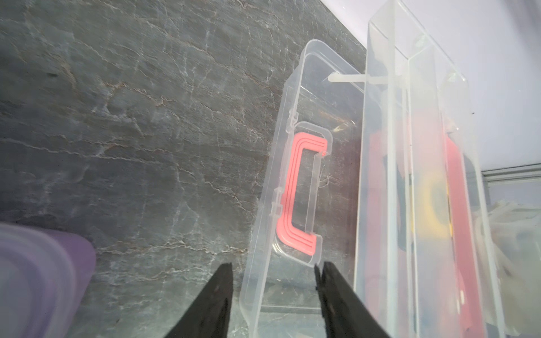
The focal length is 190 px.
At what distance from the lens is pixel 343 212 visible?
255mm

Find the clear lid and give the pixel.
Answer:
(292, 88)

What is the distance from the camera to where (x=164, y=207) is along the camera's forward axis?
15.4 cm

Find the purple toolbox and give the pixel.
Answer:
(40,281)

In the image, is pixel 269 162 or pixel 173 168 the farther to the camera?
pixel 269 162

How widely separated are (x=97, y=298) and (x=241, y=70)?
0.723 feet

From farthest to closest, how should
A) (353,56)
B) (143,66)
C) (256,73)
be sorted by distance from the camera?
(353,56)
(256,73)
(143,66)

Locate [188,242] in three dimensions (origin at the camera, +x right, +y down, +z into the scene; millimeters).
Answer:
(-70, 60, 158)

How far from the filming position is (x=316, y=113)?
0.264 meters

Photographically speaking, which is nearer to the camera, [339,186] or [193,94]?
[193,94]

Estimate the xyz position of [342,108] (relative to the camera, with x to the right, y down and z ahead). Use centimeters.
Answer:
(10.8, -8.5, 29.5)

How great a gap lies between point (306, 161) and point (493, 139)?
0.637m

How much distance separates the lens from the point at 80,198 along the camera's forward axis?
131mm

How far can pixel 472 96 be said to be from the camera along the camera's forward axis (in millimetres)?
434

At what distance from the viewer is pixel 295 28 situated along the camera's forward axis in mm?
276

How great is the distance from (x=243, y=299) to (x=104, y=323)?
9.5cm

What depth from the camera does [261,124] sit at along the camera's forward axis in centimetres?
21.6

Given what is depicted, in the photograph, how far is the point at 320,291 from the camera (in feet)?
0.328

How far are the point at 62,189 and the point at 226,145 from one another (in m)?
0.120
